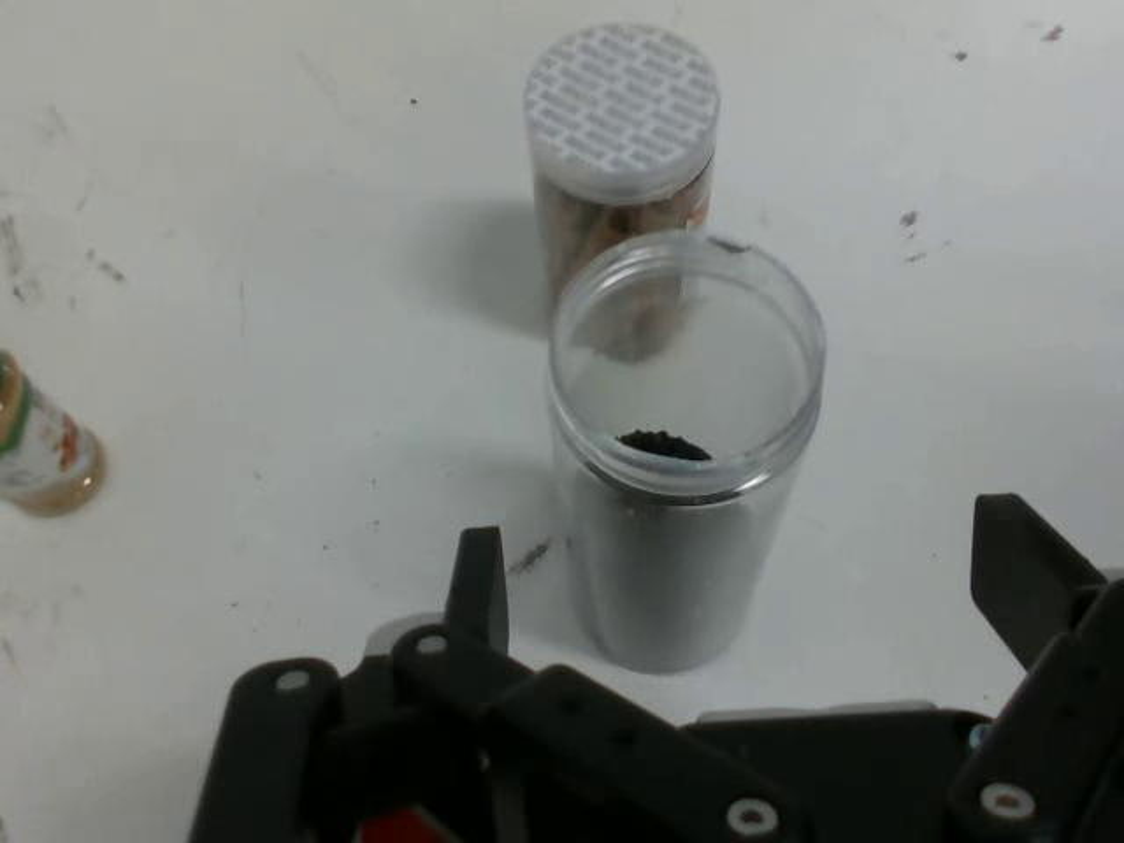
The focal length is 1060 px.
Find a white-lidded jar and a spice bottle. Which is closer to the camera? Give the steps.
White-lidded jar: pixel (622, 95), depth ≈ 34.3 cm
Spice bottle: pixel (53, 461), depth ≈ 39.0 cm
Depths: 34.3 < 39.0
Closer to the camera: white-lidded jar
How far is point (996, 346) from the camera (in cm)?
42.8
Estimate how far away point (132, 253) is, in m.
0.470
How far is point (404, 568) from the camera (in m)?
0.399
